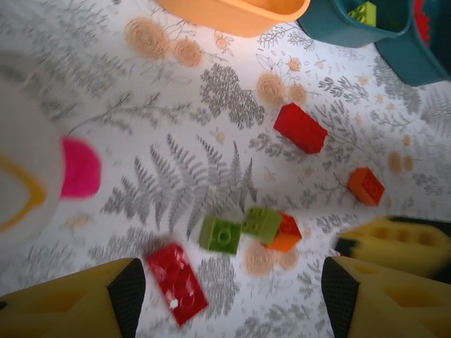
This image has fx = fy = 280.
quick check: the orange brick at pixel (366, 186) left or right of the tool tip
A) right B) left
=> A) right
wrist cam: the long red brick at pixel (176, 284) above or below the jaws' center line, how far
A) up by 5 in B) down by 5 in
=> B) down by 5 in
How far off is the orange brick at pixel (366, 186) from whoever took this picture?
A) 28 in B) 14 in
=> B) 14 in
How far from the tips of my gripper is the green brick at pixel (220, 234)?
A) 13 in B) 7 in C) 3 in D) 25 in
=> B) 7 in
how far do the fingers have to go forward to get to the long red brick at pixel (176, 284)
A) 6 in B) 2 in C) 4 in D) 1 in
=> C) 4 in
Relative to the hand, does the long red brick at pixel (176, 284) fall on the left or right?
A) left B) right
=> A) left
